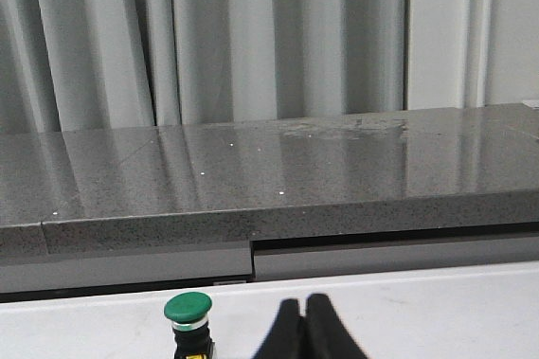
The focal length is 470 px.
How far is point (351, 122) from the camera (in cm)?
101.6
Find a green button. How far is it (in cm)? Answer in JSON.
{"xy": [188, 307], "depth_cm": 38.0}
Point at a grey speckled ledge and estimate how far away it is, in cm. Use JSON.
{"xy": [99, 190], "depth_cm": 62.9}
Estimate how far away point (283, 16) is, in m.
1.056
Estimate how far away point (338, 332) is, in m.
0.093
